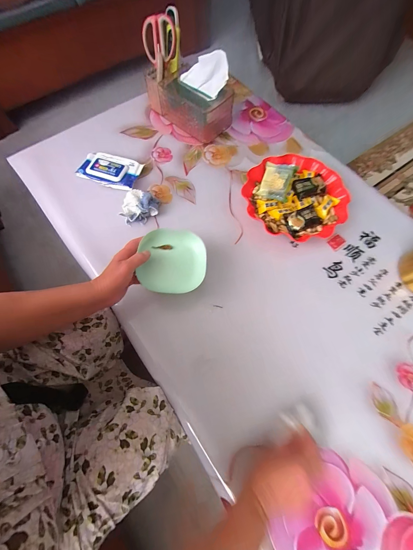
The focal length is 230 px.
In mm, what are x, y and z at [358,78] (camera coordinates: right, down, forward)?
(802, -1036, 1233)

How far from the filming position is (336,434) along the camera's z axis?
40.7 centimetres

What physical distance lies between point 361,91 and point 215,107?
1227 mm

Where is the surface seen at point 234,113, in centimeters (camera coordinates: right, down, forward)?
(7.9, -46.8, 66.4)

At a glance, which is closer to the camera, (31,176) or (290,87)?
(31,176)

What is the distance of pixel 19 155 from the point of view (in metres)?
0.591

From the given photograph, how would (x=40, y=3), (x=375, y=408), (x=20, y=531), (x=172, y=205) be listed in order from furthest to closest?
(x=40, y=3) > (x=172, y=205) > (x=375, y=408) > (x=20, y=531)

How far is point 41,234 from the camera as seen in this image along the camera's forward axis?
3.263 ft

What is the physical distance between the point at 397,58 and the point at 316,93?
41.1 centimetres

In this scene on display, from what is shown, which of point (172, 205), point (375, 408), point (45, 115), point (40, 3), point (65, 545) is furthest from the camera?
point (45, 115)

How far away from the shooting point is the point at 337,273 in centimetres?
50.5

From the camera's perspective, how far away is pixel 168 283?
425mm

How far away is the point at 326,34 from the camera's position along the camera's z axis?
3.637 feet

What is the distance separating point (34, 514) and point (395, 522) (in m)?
0.508

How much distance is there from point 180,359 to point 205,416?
0.417ft

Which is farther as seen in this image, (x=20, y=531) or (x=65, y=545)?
(x=65, y=545)

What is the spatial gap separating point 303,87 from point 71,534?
178.0 cm

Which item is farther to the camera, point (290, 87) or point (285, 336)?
point (290, 87)

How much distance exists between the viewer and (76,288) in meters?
0.349

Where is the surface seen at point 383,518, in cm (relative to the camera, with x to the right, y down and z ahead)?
(27.8, 38.3, 36.0)

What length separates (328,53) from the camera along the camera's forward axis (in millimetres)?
1140

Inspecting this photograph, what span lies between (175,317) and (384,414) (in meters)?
0.438

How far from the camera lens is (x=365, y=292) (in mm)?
491
